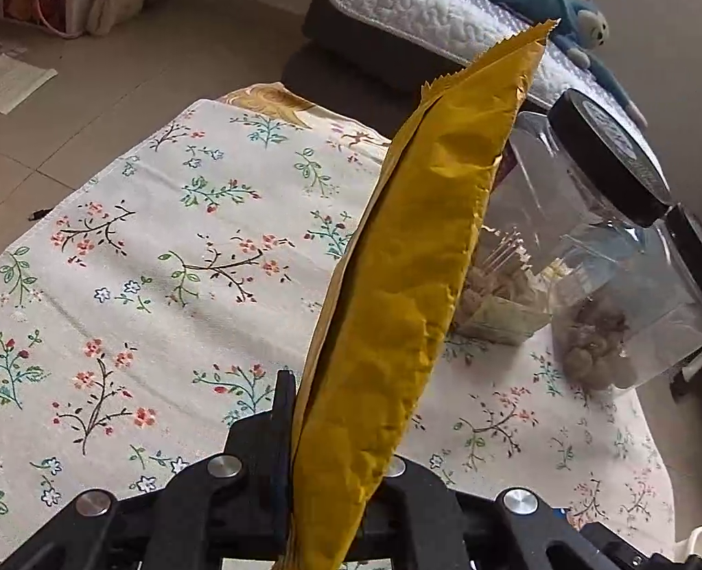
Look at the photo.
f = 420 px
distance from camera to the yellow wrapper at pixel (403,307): 64 mm
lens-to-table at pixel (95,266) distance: 208 mm
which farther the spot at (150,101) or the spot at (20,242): the spot at (150,101)
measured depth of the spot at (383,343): 65 mm
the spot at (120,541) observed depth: 57 mm
